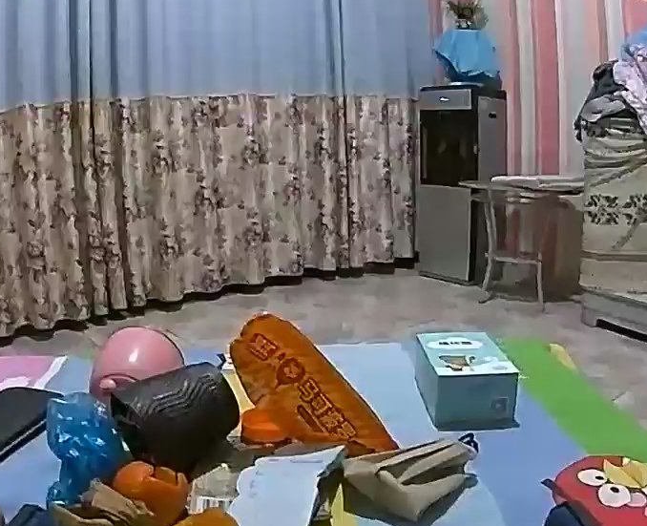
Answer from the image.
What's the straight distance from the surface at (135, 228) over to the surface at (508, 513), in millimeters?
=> I get 2351 mm.
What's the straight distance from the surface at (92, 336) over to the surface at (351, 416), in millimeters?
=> I get 2084 mm.
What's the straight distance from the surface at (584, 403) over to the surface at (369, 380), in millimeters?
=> I get 208 mm.
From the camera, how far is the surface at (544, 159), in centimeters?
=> The camera is 287.5 cm from the surface at (544, 159).
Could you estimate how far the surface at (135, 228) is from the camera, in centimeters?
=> The depth is 247.6 cm.
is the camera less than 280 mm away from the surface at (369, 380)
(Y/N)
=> N.
